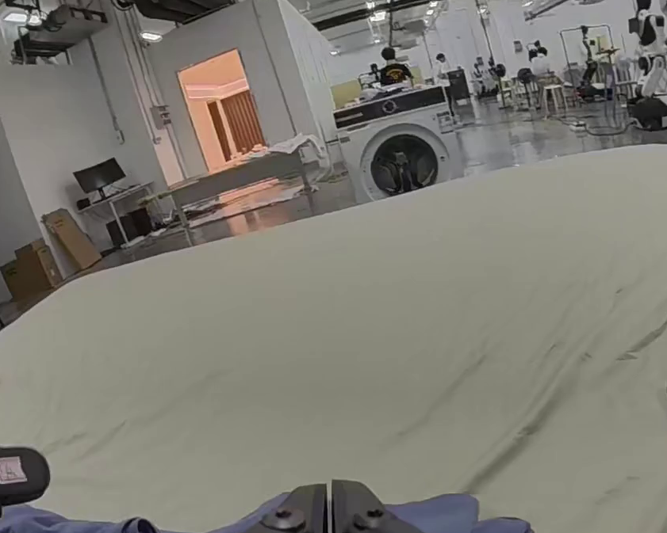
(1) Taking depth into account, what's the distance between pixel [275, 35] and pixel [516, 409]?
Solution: approximately 7.47 m
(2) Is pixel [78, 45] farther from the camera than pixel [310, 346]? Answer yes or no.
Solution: yes
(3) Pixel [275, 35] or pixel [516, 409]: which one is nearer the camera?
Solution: pixel [516, 409]
